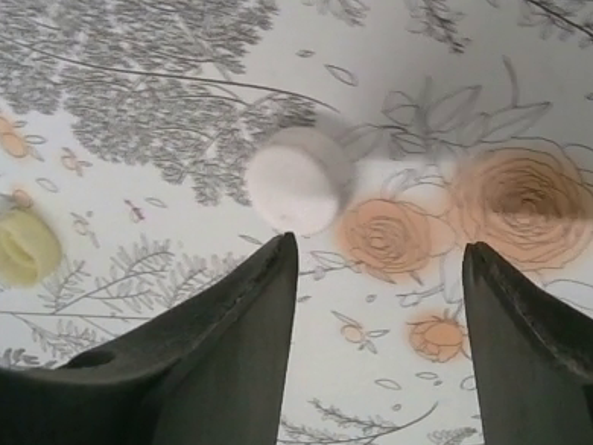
Q: The arm nudges the pale yellow cap @ (19, 249) directly toward the white cap @ (295, 181). In which image direction does the pale yellow cap @ (19, 249) move, right or left?
A: right
Q: Is a small rightward camera yaw a good way to centre the pale yellow cap @ (19, 249)?
A: no
Q: In a y-up frame laid over the photo, is the y component of the offset vector from the white cap @ (295, 181) toward the pale yellow cap @ (19, 249) negative or positive?
A: negative
Q: Suppose a haze effect is added that grows stronger toward the top of the picture; which of the pale yellow cap @ (19, 249) or the white cap @ (295, 181) looks hazier?
A: the white cap
Q: Suppose someone insists the pale yellow cap @ (19, 249) is not farther from the camera than the white cap @ (295, 181). Are they right or wrong?
A: wrong
